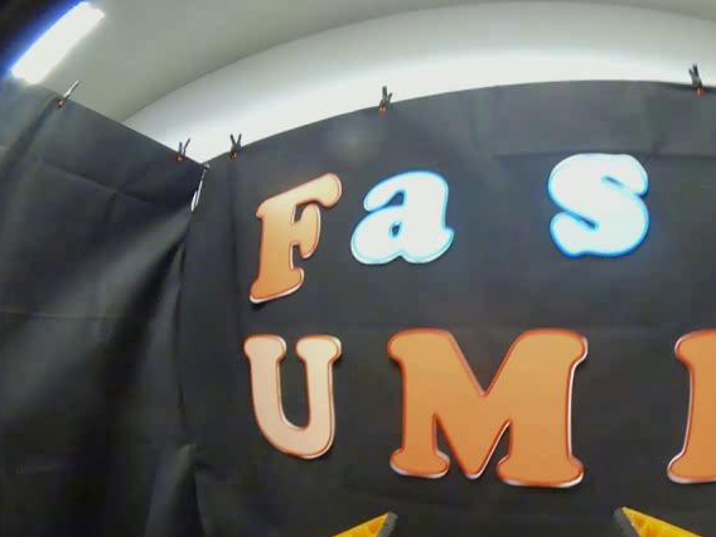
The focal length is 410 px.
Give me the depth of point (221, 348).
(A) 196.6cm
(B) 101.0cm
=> B
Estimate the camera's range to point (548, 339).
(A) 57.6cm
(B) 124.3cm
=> A
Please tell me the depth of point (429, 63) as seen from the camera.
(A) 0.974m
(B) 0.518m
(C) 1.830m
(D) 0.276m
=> A
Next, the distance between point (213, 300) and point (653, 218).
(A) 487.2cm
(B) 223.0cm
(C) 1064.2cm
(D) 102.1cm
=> D
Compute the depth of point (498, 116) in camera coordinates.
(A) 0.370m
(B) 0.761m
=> B
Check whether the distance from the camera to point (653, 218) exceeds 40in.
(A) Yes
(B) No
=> B
